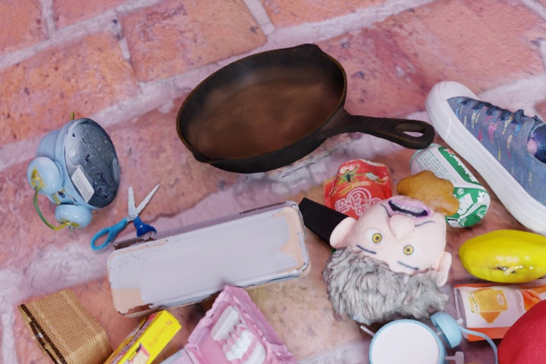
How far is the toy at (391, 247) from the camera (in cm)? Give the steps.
Endpoints: (421, 171), (421, 319)
True span ≈ 14.6 cm
Span in the image = 319 - 171 = 148 px
Focal length ≈ 760 px
Distance from the camera = focal length * true span / span in the image = 760 * 14.6 / 148 = 75.0 cm
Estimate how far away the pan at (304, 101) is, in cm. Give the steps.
Endpoints: (194, 158), (431, 124)
True span ≈ 30.0 cm
Span in the image = sqrt((431 - 194)^2 + (158 - 124)^2) = 239 px
Distance from the camera = focal length * true span / span in the image = 760 * 30.0 / 239 = 95.4 cm
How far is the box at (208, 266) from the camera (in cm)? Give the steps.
Endpoints: (108, 282), (305, 235)
True span ≈ 22.0 cm
Span in the image = sqrt((305 - 108)^2 + (282 - 235)^2) = 203 px
Distance from the camera = focal length * true span / span in the image = 760 * 22.0 / 203 = 82.4 cm
